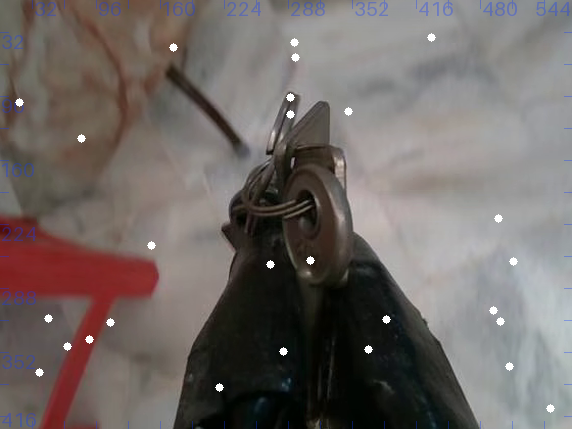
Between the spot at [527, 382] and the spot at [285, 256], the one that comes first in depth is the spot at [285, 256].
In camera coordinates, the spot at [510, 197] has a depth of 70.2 centimeters.
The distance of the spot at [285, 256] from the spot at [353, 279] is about 1.3 centimeters.
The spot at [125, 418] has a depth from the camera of 73.2 centimeters.
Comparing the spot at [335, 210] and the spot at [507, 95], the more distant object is the spot at [507, 95].
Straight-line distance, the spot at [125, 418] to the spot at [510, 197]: 77.7 centimeters.
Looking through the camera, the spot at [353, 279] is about 6.6 centimeters away.
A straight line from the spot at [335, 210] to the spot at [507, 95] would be 84.3 centimeters long.
